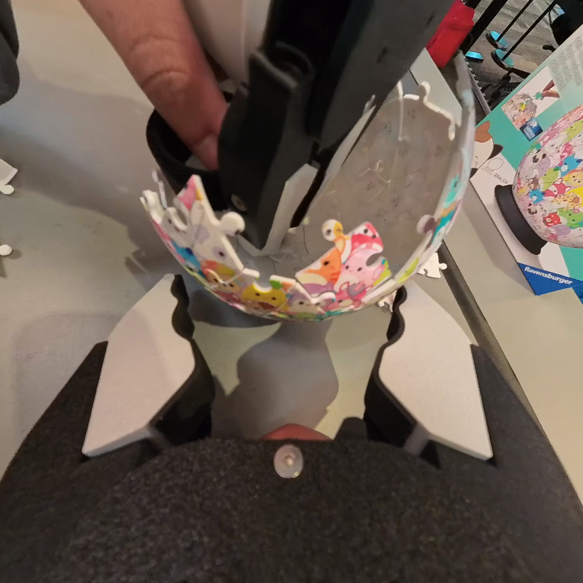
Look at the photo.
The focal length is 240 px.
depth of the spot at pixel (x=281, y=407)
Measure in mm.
147mm.
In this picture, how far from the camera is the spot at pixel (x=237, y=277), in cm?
7.5cm.
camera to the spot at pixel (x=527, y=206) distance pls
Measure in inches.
9.6in.
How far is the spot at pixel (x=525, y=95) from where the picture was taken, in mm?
228mm.
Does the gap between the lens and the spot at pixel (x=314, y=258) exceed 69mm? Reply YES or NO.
YES.
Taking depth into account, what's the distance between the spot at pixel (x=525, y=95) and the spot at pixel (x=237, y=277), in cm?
33.1cm.
